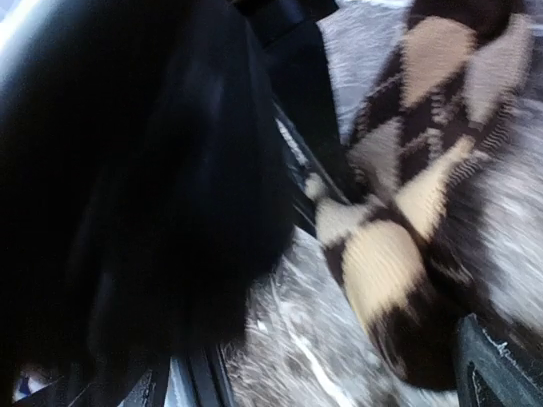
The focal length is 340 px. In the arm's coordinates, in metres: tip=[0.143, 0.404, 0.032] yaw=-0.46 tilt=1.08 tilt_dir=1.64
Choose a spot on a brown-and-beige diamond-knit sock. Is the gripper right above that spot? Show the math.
Brown-and-beige diamond-knit sock: pixel (430, 126)
Going straight down, the gripper lands at: (380, 333)
Gap right in the image ≈ 0.032 m
Gap up in the image ≈ 0.076 m
Image right, in the arm's axes = (cos(yaw), sin(yaw)) = (cos(-0.46), sin(-0.46)) = (0.896, -0.444)
Image up, in the arm's axes = (-sin(yaw), cos(yaw)) = (0.444, 0.896)
Move = gap right · image right + gap up · image up = 0.032 · (0.896, -0.444) + 0.076 · (0.444, 0.896) = (0.062, 0.054) m
Goal = tip + move = (0.143, 0.404) + (0.062, 0.054) = (0.205, 0.458) m
Distance to move = √(0.062² + 0.054²) = 0.082 m
Lined up (within 0.02 m)? 0.082 ≥ 0.02, so no
